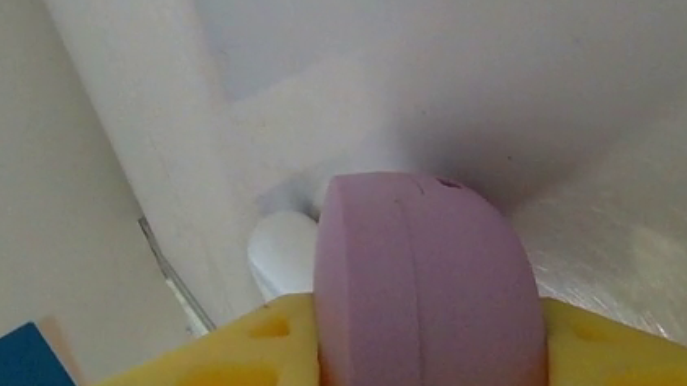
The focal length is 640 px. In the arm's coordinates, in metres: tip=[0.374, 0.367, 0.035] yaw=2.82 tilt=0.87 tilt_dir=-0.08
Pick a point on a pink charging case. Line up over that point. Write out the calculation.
Pink charging case: pixel (432, 324)
Going straight down, the gripper lands at: (533, 258)
Offset right in the image ≈ 0.009 m (measured in the arm's xy plane; from this camera angle, the point appears left of the landing spot)
Offset up in the image ≈ 0.021 m (measured in the arm's xy plane; from this camera angle, the point appears below the landing spot)
Image right, in the arm's axes = (cos(yaw), sin(yaw)) = (cos(2.82), sin(2.82)) = (-0.949, 0.316)
Image up, in the arm's axes = (-sin(yaw), cos(yaw)) = (-0.316, -0.949)
Move = offset right × image right + offset up × image up = 0.009 × (-0.949, 0.316) + 0.021 × (-0.316, -0.949) = (-0.015, -0.017) m
Target = tip + move = (0.374, 0.367) + (-0.015, -0.017) = (0.359, 0.350) m
Length of the move = √((-0.015)² + (-0.017)²) = 0.023 m
Lined up before the move (within 0.02 m)? 0.023 ≥ 0.02, so no
